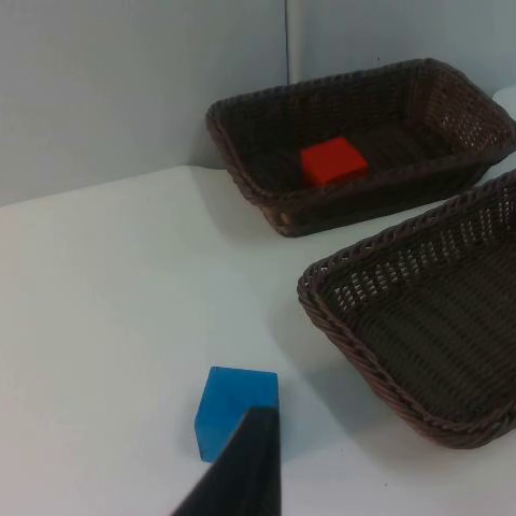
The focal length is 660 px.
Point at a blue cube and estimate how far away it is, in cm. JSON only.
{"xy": [233, 391], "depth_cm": 45.5}
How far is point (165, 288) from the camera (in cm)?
60.0
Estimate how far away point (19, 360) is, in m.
0.54
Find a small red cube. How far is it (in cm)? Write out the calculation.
Location: (329, 161)
Edge pixels: (303, 168), (360, 154)
Apparent size = √((360 − 303)² + (168 − 154)²) = 59 px
Actual size ≈ 5.7 cm
Depth = focal length × actual size ÷ apparent size = 660 × 5.7 ÷ 59 = 63.8 cm
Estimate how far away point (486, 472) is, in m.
0.47
